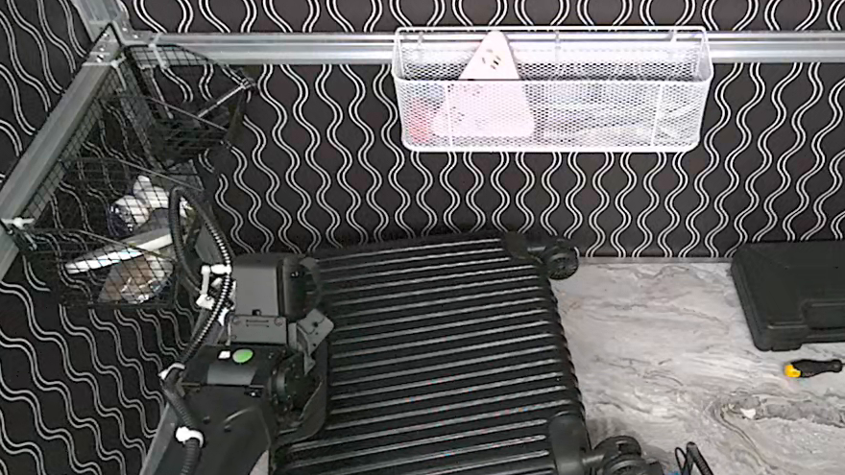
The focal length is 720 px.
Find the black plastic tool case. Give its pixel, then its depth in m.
(835, 291), 1.098 m
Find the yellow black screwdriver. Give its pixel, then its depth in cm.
(799, 368), 106.2 cm
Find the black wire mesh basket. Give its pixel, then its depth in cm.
(108, 210), 85.0 cm
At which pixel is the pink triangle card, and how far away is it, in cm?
(490, 100), 87.5 cm
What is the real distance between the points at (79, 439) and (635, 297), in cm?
81.1
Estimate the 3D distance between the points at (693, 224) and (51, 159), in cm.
91.1
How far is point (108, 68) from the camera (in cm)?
89.4
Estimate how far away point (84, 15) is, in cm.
89.8
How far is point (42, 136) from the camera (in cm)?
80.2
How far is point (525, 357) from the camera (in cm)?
83.9
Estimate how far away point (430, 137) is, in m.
0.92
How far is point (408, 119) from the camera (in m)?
0.91
